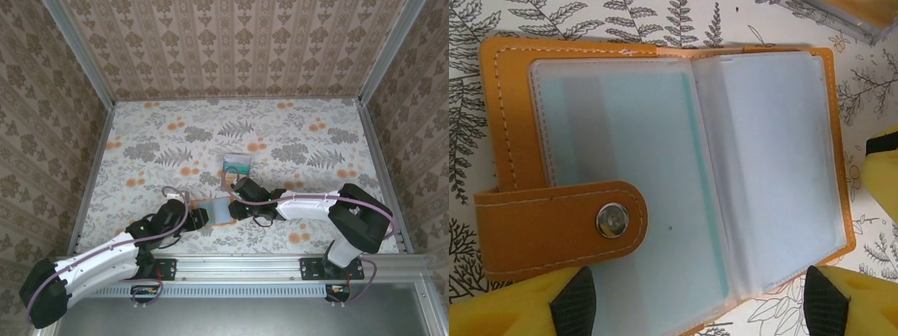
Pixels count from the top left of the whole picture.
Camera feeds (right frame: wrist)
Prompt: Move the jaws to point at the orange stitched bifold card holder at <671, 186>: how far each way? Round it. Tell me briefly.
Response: Move the gripper 1 cm to the left and 0 cm up.

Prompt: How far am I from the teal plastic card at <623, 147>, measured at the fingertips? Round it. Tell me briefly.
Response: I estimate 5 cm.

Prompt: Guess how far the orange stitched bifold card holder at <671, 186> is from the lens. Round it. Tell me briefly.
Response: It's 13 cm away.

